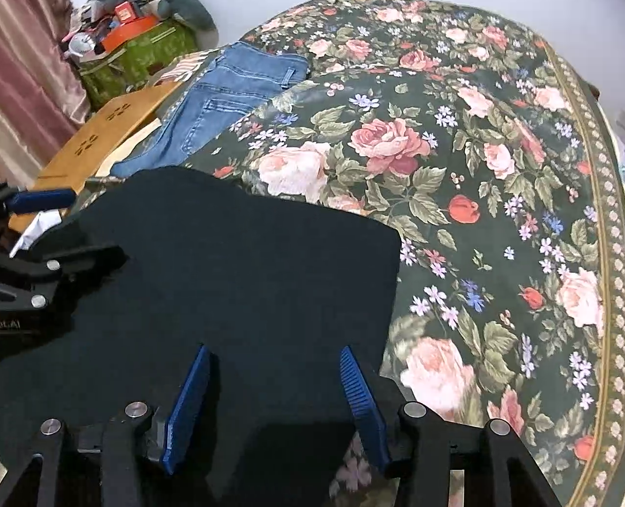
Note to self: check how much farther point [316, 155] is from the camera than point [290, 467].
12.0 centimeters
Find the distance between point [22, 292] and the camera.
8.9 centimeters
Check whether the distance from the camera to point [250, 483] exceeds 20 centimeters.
no
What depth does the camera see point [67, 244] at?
15.1 centimeters
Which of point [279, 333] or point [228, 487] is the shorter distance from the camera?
point [228, 487]
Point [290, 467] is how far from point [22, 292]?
14.0 centimeters
